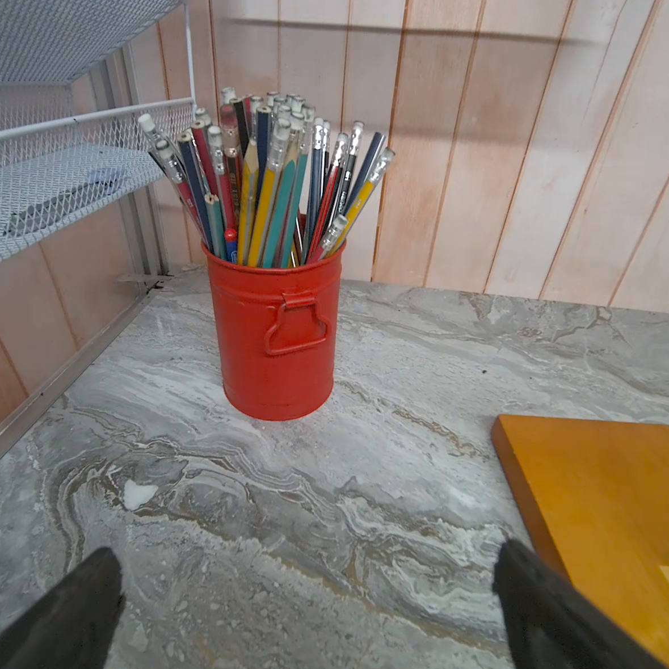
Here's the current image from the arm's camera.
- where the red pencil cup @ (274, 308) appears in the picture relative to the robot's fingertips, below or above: above
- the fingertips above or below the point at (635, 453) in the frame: below
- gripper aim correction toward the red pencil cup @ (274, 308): left 17 millimeters; up 3 millimeters
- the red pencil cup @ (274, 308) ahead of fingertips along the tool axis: 156 millimeters
